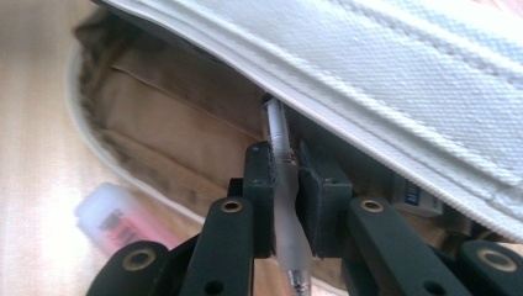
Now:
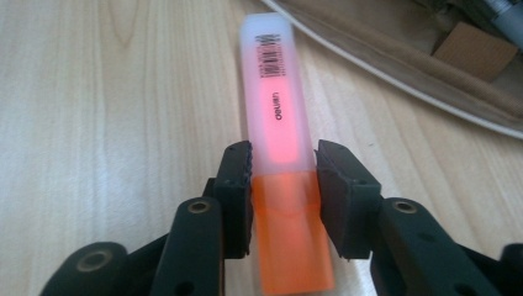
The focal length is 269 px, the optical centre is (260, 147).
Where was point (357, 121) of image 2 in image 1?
hidden
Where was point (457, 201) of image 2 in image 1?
out of view
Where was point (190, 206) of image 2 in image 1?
on the gripper
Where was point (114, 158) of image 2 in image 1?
out of view
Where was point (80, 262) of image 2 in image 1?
on the gripper
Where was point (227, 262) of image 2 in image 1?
on the gripper
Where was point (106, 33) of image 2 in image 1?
out of view
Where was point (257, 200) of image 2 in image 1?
moved
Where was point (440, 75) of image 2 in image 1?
hidden
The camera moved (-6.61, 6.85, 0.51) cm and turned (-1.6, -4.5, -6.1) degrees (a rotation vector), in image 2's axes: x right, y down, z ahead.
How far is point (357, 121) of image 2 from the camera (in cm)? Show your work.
Same point in image 1: hidden, so can't triangulate
Estimated depth ≈ 12.1 cm
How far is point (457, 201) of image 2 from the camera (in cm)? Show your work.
Same point in image 1: out of view, so can't triangulate
Estimated depth ≈ 10.8 cm
